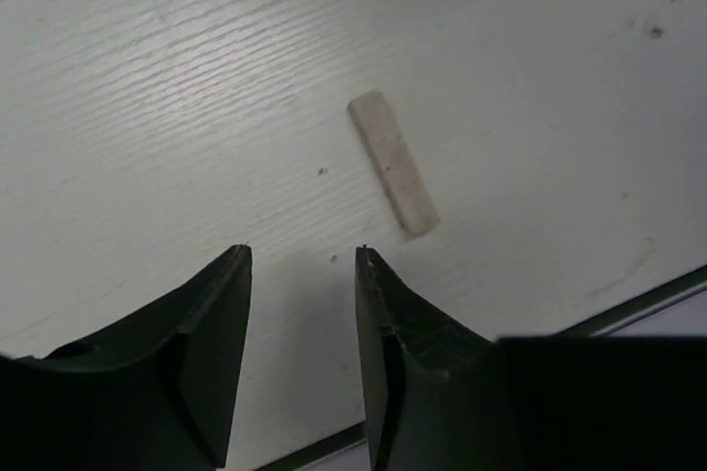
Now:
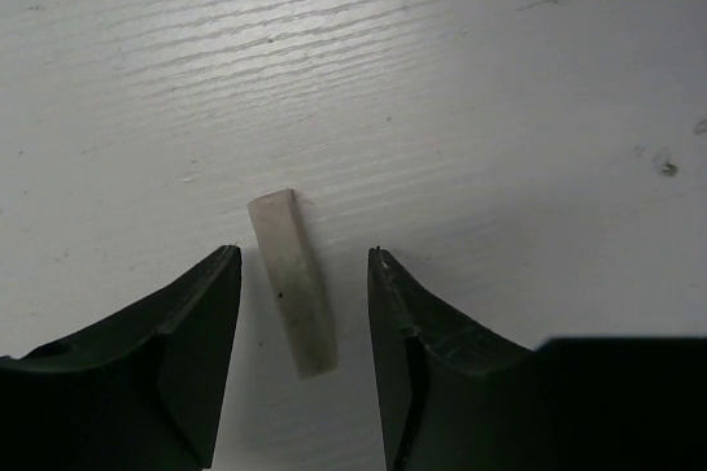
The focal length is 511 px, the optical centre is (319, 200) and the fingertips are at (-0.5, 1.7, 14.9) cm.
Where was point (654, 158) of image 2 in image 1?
[644, 25]
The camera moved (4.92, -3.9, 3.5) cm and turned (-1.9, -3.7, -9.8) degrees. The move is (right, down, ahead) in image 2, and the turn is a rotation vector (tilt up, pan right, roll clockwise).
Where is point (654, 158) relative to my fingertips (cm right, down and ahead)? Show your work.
In image 1: (644, 25)
Lens distortion: small
Corrected for the turn = (644, 25) rotated by (1.9, 3.7, 9.8) degrees = (725, 62)
Shift in y = 62 − 158 = -96 px
Pixels from centre = 62 − 200 = -138 px
Depth = (focal length × move down − pixels from centre × move ahead) ÷ shift = (511 × (-3.9) − (-138) × 3.5) ÷ (-96) = (-1992.9 − (-483)) ÷ (-96) = -1509.9 ÷ (-96) = 15.7 cm
Right of the camera = (x − centre x) × depth ÷ focal length = (654 − 319) × 15.7 ÷ 511 = 10.3 cm
Down from the camera = (y − centre y) × depth ÷ focal length = (158 − 200) × 15.7 ÷ 511 = -1.3 cm
From the fingertips = (right, down, depth) − fingertips = (10.3, -1.3, 15.7) − (-0.5, 1.7, 14.9) = (10.8, -3.0, 0.8) cm
Between the fingers? no
